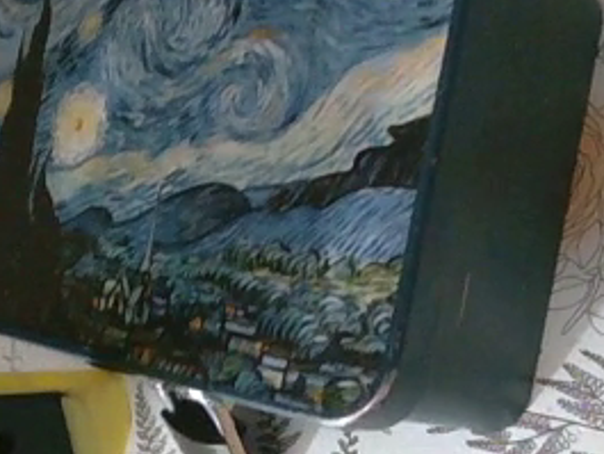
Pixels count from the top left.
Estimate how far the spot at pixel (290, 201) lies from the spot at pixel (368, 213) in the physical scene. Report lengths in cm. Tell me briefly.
approx 2.1 centimetres

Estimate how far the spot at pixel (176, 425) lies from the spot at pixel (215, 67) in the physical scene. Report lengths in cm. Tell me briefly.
approx 12.1 centimetres

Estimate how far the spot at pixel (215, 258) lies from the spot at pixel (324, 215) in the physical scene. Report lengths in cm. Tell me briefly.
approx 3.1 centimetres

